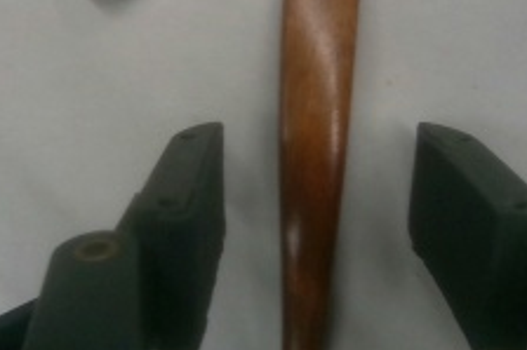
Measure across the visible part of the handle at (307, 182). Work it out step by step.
True size: about 1.3 cm
Edge pixels: (282, 181), (343, 185)
Size in the image = sqrt((343 - 282)^2 + (185 - 181)^2) = 61 px
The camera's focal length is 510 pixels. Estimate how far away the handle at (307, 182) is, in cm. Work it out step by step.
Depth = focal length * true size / size in the image = 510 * 1.3 / 61 = 10.9 cm
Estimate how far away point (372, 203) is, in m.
0.113
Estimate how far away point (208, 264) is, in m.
0.079
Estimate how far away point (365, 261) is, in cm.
11.4
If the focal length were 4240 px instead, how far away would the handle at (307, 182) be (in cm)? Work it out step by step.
Depth = focal length * true size / size in the image = 4240 * 1.3 / 61 = 90.4 cm
